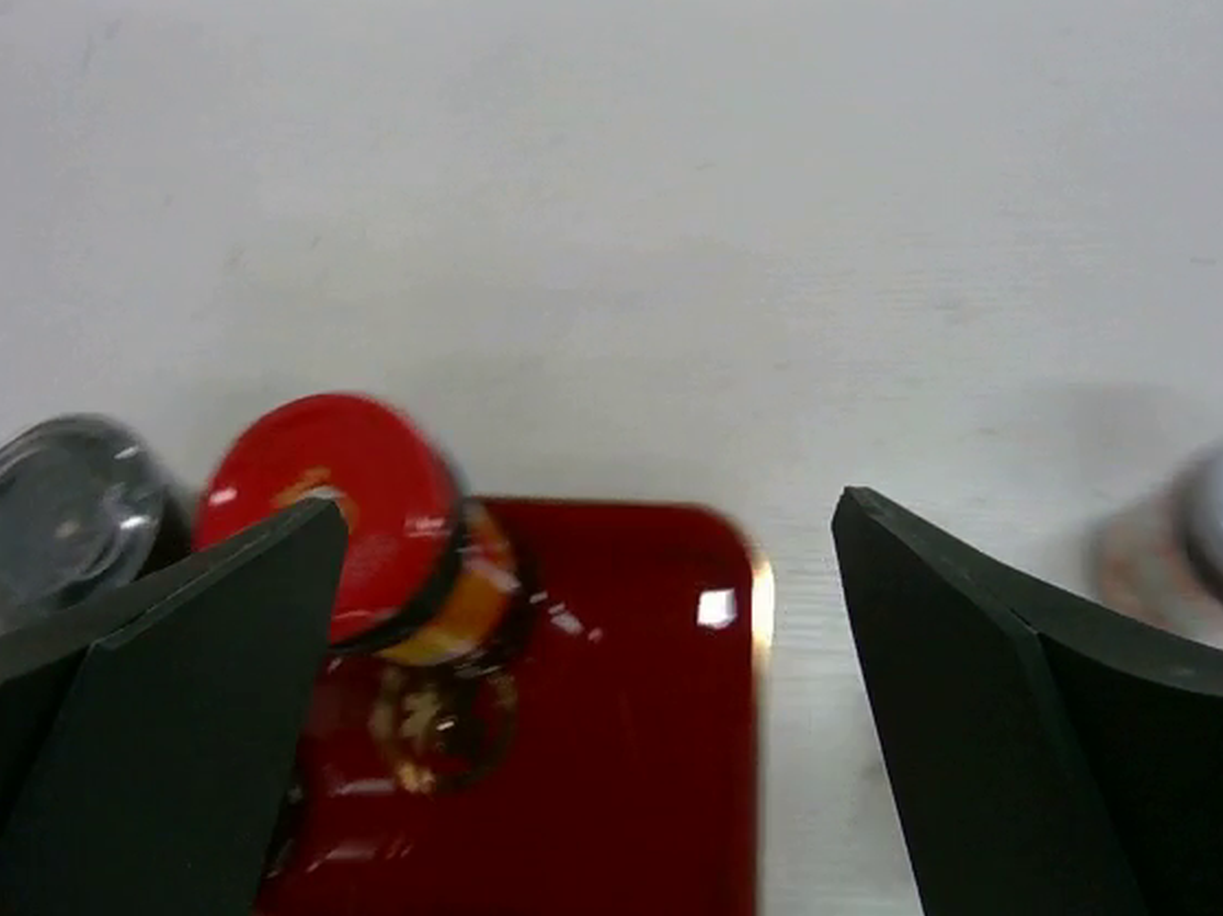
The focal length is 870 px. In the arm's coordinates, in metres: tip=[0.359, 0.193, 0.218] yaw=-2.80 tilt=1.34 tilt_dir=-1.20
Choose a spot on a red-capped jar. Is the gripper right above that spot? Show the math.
Red-capped jar: at (428, 581)
Spot straight below the gripper: (679, 683)
Error right in the image ≈ -0.052 m
Error up in the image ≈ 0.008 m
Image right, in the arm's axes = (cos(yaw), sin(yaw)) = (cos(-2.80), sin(-2.80)) = (-0.942, -0.335)
Image up, in the arm's axes = (-sin(yaw), cos(yaw)) = (0.335, -0.942)
Move = error right × image right + error up × image up = -0.052 × (-0.942, -0.335) + 0.008 × (0.335, -0.942) = (0.052, 0.010) m
Target = tip + move = (0.359, 0.193) + (0.052, 0.010) = (0.411, 0.203) m
Length of the move = √(0.052² + 0.010²) = 0.053 m
Lined up (within 0.02 m)? 0.053 ≥ 0.02, so no
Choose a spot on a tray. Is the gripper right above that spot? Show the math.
Tray: at (608, 805)
Spot straight below the gripper: (679, 683)
Error right in the image ≈ -0.027 m
Error up in the image ≈ -0.041 m
Image right, in the arm's axes = (cos(yaw), sin(yaw)) = (cos(-2.80), sin(-2.80)) = (-0.942, -0.335)
Image up, in the arm's axes = (-sin(yaw), cos(yaw)) = (0.335, -0.942)
Move = error right × image right + error up × image up = -0.027 × (-0.942, -0.335) + (-0.041) × (0.335, -0.942) = (0.012, 0.048) m
Target = tip + move = (0.359, 0.193) + (0.012, 0.048) = (0.371, 0.241) m
Length of the move = √(0.012² + 0.048²) = 0.049 m
Lined up (within 0.02 m)? 0.049 ≥ 0.02, so no
